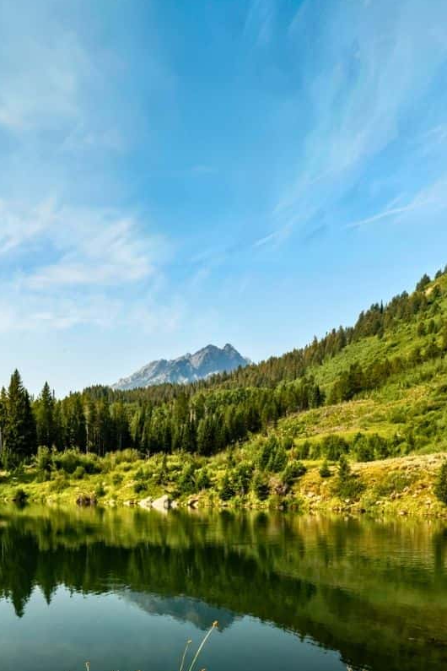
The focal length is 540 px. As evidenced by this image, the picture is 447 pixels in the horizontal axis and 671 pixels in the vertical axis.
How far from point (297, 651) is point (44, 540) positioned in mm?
28862

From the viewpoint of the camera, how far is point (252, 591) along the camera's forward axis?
89.9 feet

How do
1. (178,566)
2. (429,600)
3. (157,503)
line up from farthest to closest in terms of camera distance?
(157,503) → (178,566) → (429,600)

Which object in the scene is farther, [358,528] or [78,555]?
[358,528]

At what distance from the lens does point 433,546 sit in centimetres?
3911

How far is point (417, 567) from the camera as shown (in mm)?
32158

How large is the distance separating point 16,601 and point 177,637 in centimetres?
950

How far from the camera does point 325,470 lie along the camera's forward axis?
236 feet

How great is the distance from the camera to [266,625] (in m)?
21.5

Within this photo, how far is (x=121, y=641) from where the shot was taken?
1884 cm

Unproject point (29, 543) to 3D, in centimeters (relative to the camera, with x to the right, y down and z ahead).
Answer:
(-1567, 1741, 3954)

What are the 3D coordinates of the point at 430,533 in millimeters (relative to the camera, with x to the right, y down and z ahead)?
(17084, 17490, 45685)

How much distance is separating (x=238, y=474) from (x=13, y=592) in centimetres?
5075

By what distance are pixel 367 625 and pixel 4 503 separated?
62123mm

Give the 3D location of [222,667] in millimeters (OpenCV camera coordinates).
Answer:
(-11, 11292, 16478)

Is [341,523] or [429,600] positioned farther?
[341,523]

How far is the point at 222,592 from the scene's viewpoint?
27.2 m

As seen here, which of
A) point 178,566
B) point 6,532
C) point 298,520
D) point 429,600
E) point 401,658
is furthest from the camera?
point 298,520

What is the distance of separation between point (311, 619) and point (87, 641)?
9940mm

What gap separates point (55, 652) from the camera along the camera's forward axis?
17218 millimetres

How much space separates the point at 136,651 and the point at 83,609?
20.4 ft

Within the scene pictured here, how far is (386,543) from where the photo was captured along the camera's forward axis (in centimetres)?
4058

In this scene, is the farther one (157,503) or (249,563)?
(157,503)
